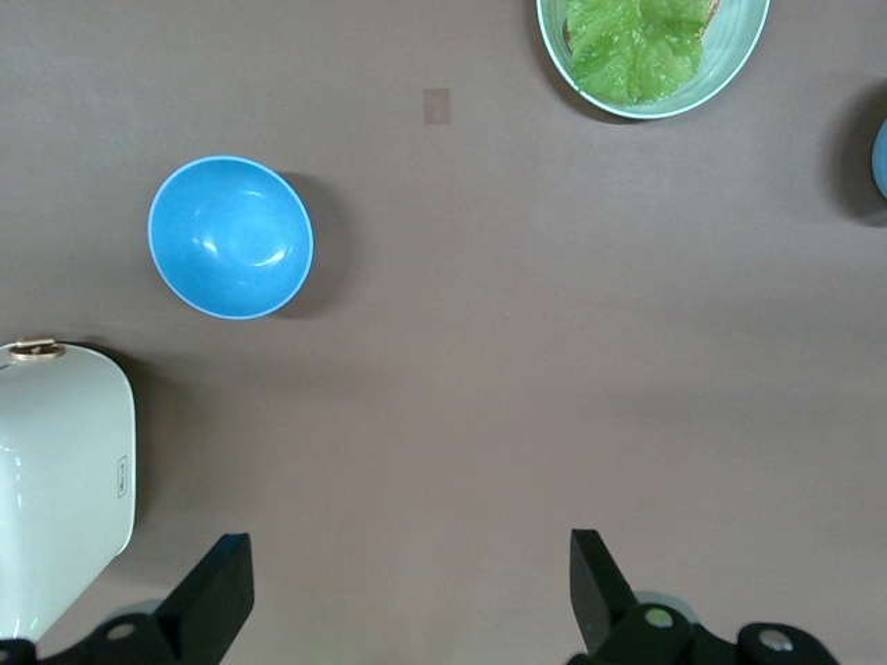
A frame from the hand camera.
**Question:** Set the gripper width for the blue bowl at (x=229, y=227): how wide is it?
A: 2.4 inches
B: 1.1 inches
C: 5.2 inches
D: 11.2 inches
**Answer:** C

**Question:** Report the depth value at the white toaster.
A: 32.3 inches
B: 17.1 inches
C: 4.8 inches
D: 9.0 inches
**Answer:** B

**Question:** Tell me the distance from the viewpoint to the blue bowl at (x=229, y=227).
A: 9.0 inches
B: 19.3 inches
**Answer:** B

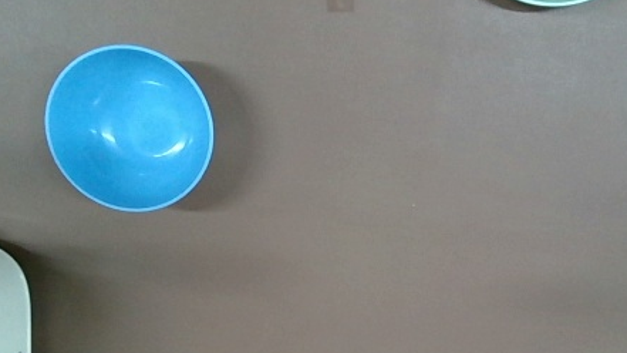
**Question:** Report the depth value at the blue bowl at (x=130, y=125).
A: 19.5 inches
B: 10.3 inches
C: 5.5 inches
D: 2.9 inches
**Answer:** A

